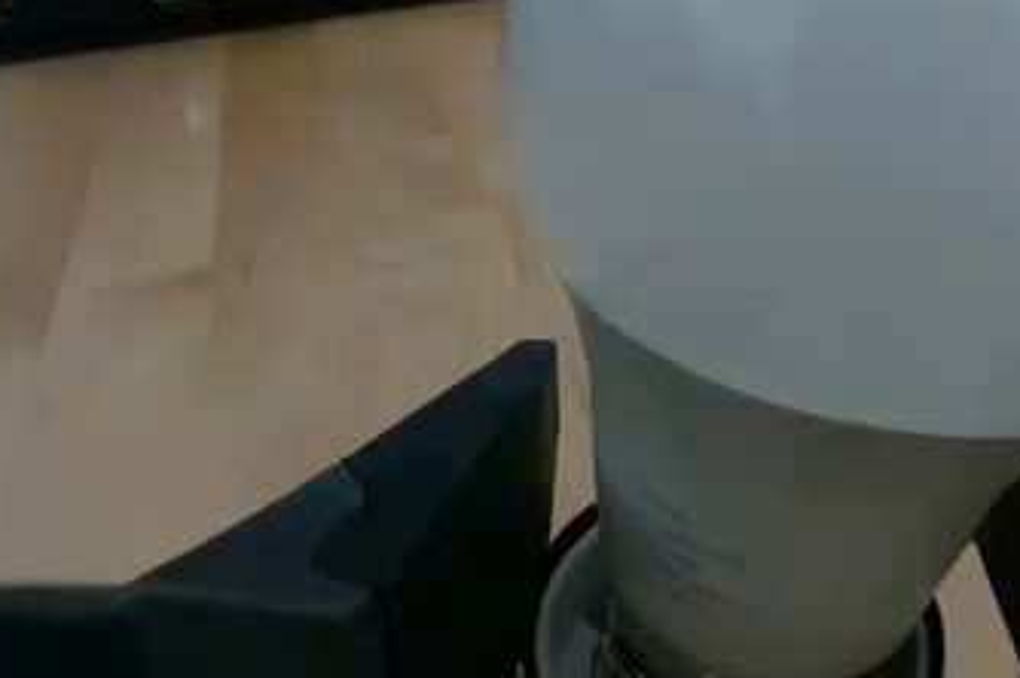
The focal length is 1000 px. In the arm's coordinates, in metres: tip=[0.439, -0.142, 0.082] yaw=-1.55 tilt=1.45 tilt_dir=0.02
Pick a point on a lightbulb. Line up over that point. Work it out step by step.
Lightbulb: pixel (908, 111)
Spot straight below the gripper: below the picture
Gap right in the picture ≈ 0.004 m
Gap up in the picture ≈ -0.039 m (measured in the arm's xy plane; from this camera angle, the point appears above the landing spot)
Picture right, in the arm's axes = (cos(yaw), sin(yaw)) = (cos(-1.55), sin(-1.55)) = (0.021, -1.000)
Picture up, in the arm's axes = (-sin(yaw), cos(yaw)) = (1.000, 0.021)
Move = gap right * picture right + gap up * picture up = 0.004 * (0.021, -1.000) + (-0.039) * (1.000, 0.021) = (-0.039, -0.005) m
Target = tip + move = (0.439, -0.142) + (-0.039, -0.005) = (0.400, -0.147) m
Length of the move = sqrt((-0.039)^2 + (-0.005)^2) = 0.039 m
Lined up before the move (within 0.02 m)? 0.039 >= 0.02, so no
